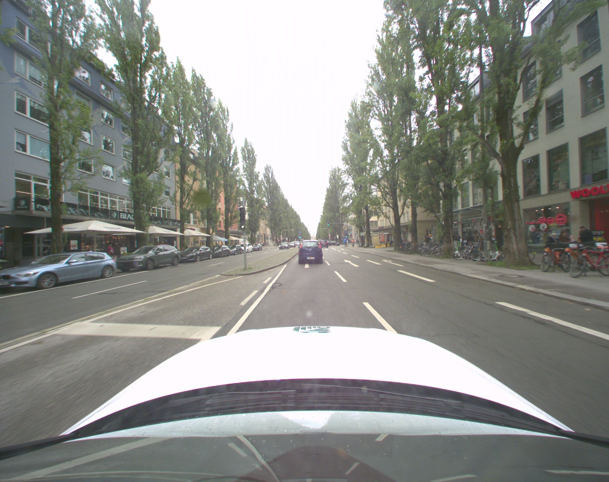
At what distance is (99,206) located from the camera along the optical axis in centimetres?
2337

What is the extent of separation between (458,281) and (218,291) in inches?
328

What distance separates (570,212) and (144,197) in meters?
32.9

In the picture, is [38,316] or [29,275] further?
[29,275]

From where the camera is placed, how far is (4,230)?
16.1m

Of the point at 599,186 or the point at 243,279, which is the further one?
the point at 599,186

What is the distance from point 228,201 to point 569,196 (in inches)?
1696

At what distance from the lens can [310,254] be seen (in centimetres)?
1481

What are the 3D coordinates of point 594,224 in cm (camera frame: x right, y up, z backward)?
(1789, 96, -1428)

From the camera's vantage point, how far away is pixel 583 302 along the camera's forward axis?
5429 mm

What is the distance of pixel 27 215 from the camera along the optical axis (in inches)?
665

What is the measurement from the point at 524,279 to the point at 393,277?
4272mm

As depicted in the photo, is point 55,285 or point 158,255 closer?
point 55,285

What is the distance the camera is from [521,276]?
8535 millimetres

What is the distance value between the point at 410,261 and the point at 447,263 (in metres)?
2.53

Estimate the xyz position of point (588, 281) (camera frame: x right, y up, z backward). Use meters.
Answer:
(8.90, -1.32, -7.24)

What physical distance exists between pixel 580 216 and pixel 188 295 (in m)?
22.1

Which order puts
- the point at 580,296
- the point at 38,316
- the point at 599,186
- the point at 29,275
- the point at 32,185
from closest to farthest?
1. the point at 38,316
2. the point at 580,296
3. the point at 29,275
4. the point at 599,186
5. the point at 32,185

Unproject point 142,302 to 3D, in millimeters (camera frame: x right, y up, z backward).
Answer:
(-4252, -1577, -5824)

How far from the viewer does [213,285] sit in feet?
26.3

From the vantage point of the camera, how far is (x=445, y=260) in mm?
14996

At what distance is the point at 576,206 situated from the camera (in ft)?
47.3

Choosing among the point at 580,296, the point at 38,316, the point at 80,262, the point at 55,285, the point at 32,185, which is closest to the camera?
the point at 38,316
